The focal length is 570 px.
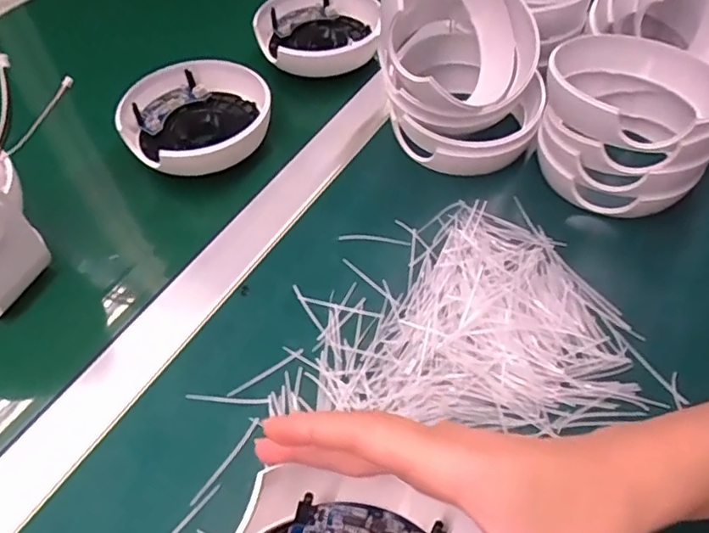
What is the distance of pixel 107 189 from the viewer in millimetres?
922

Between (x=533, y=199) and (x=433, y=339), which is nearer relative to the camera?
(x=433, y=339)

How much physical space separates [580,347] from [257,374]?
0.646 feet

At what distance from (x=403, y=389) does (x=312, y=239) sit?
0.432ft

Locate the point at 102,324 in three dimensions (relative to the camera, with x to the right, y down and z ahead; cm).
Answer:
(-20.3, 4.7, 46.3)

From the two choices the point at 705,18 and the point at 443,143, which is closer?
the point at 443,143

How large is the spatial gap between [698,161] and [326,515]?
0.32 m

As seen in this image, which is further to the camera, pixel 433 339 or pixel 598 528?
pixel 433 339

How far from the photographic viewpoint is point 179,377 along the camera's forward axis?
0.34 meters

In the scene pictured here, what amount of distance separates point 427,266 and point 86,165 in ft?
2.30

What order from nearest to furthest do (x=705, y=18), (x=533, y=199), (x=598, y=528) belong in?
(x=598, y=528) < (x=533, y=199) < (x=705, y=18)

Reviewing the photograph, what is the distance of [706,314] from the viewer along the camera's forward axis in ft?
1.23

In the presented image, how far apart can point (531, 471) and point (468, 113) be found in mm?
271

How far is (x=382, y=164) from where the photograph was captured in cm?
46.9

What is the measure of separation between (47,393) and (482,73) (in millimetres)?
419

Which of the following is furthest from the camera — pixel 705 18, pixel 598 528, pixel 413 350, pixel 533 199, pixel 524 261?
pixel 705 18

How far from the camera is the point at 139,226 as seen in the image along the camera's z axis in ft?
3.19

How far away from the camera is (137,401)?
33.4 centimetres

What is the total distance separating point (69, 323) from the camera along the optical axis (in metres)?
0.43

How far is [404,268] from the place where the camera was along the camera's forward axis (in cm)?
39.1

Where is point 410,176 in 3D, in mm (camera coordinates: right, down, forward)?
(43, -70, 450)

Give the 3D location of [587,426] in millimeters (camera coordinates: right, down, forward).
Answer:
(131, 90, 324)

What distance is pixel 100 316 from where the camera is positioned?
0.46 metres
